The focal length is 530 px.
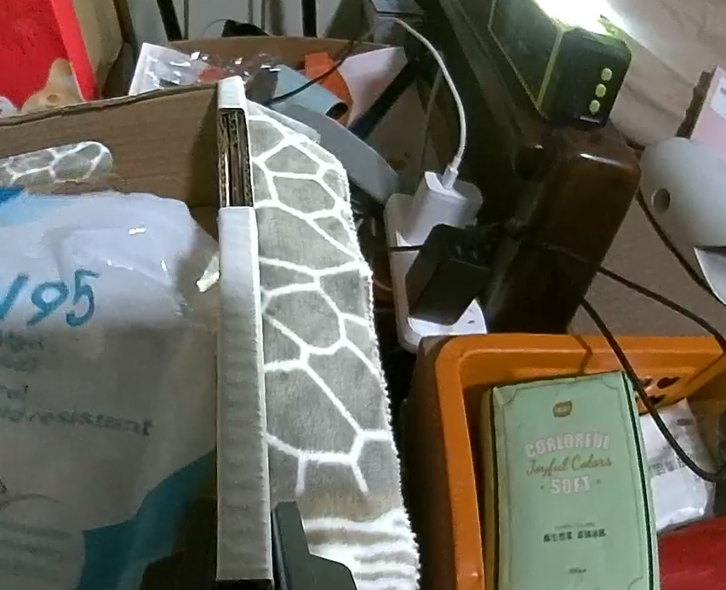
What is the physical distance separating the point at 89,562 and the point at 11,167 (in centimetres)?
17.4

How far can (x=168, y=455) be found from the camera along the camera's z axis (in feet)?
0.403

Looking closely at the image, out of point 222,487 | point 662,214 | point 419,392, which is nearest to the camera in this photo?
point 222,487

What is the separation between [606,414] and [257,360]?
0.697 ft

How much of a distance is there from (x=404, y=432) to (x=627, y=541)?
0.471ft

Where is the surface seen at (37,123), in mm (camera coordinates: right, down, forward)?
(-127, -77, 178)

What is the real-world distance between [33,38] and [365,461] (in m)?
0.578

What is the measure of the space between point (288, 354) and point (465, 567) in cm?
12.5

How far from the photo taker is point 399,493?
0.173m

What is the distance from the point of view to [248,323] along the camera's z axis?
0.111 meters

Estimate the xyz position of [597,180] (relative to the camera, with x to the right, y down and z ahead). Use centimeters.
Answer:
(16.7, -8.3, 33.9)

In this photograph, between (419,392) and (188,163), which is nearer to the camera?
(188,163)

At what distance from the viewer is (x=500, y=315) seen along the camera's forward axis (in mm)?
447

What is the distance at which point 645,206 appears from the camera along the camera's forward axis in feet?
1.951

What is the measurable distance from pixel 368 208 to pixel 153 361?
406mm

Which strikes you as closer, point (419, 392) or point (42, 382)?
point (42, 382)

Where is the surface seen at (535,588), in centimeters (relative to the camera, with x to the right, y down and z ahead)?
(8.6, 12.7, 20.5)

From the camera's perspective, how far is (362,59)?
654mm

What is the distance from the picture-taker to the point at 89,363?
0.140 meters

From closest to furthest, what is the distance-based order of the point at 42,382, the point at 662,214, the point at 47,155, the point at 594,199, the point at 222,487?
the point at 222,487
the point at 42,382
the point at 47,155
the point at 594,199
the point at 662,214

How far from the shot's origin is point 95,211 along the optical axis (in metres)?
0.186

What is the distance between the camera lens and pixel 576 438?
0.807ft

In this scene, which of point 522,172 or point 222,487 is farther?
point 522,172
